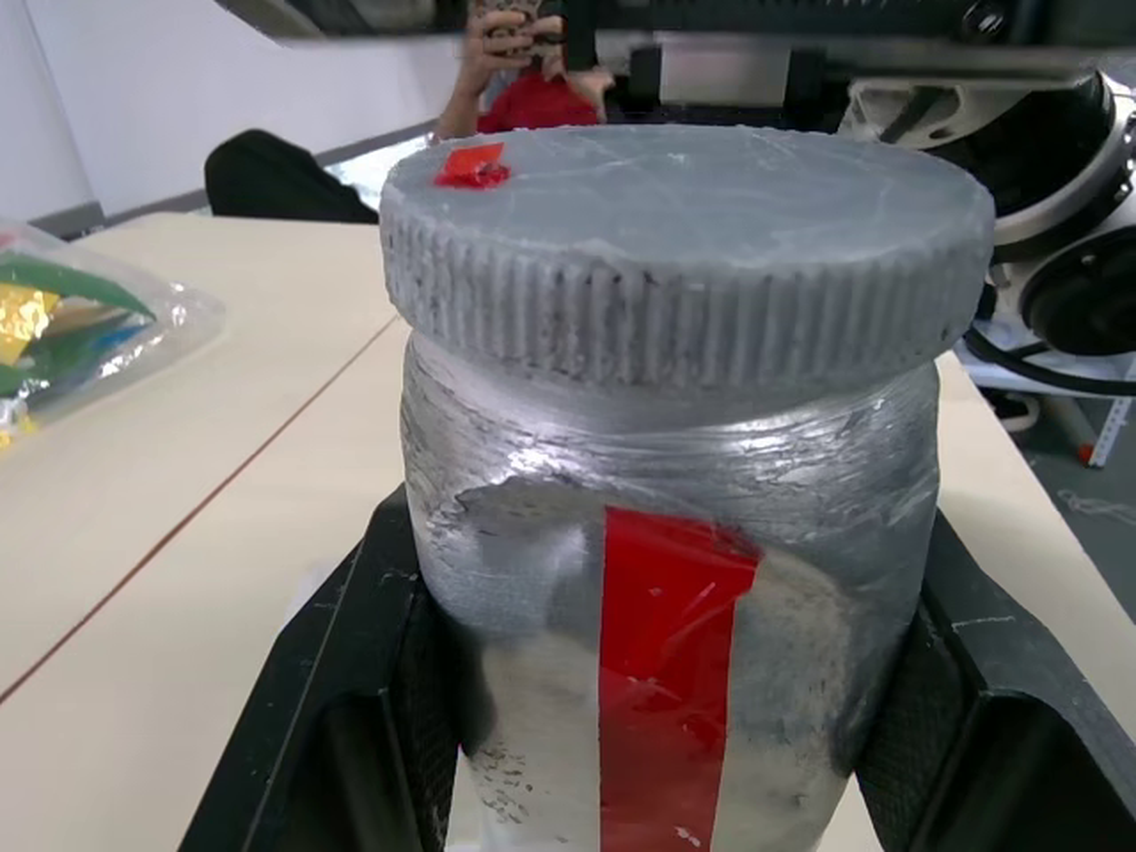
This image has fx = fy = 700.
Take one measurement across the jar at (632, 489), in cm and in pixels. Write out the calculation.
True size ~ 4.7 cm
Opposite edges: (409, 489), (936, 489)
Size in pixels = 936 - 409 = 527 px
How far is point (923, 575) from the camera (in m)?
0.065
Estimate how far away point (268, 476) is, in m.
0.327
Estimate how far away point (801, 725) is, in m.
0.063
